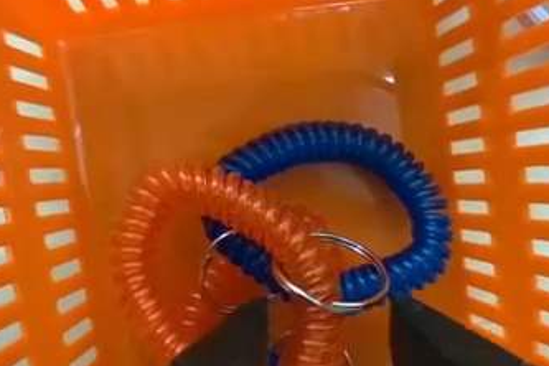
Distance of the orange basket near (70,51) from the lens (cm)?
12.4cm

Up or down, going by the wrist camera, to point the end effector at the orange basket?
up

Sideways, where's the orange basket compared to the fingertips (cm)?
left by 6.0cm

